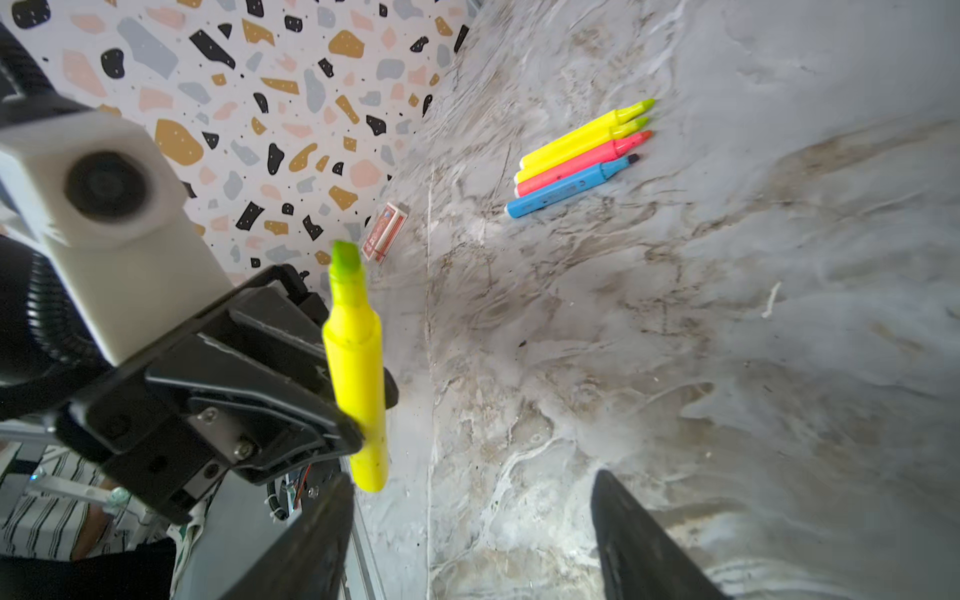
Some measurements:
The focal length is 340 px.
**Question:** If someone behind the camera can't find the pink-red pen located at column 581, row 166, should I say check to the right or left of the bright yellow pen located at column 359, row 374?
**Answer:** right

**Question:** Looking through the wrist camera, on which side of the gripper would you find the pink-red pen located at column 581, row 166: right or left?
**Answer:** right

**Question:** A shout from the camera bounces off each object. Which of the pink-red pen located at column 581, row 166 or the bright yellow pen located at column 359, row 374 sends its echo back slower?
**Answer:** the pink-red pen

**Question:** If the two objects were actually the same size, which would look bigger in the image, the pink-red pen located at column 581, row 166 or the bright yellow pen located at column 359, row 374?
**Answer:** the bright yellow pen

